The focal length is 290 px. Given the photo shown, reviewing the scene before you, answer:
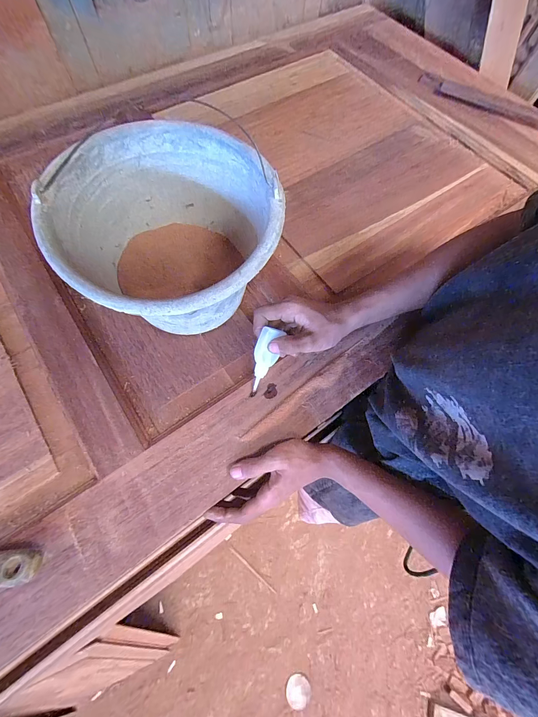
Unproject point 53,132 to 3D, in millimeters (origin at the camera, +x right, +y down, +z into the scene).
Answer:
(-426, -445, 574)

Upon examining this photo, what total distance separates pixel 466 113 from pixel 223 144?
0.619 meters

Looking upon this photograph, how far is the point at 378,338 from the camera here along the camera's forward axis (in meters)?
0.418

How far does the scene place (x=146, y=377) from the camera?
1.301 feet

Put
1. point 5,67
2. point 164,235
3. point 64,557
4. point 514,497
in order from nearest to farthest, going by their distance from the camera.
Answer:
point 514,497 < point 64,557 < point 164,235 < point 5,67

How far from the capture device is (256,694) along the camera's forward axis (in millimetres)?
1036

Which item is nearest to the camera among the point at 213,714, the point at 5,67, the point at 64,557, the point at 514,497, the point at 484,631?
the point at 514,497

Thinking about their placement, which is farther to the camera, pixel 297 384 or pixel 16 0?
pixel 16 0

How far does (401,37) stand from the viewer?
29.21 inches

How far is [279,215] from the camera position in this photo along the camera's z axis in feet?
0.982

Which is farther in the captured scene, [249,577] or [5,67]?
[249,577]

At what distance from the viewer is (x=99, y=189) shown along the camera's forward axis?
35.1 centimetres

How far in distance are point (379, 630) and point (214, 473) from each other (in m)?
1.315

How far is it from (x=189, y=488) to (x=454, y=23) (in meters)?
1.430

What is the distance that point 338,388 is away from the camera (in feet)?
1.288

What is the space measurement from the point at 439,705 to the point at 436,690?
0.114 ft

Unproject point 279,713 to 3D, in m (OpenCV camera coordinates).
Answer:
(0.035, 1.244, 1.020)

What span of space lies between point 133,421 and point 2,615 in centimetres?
21.6

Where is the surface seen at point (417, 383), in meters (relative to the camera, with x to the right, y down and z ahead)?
(0.157, 0.027, 0.308)

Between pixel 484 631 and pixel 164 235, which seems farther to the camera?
pixel 164 235

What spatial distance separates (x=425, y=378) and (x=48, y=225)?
39.8 centimetres

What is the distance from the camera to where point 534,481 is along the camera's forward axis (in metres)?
0.189

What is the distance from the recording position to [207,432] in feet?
1.195
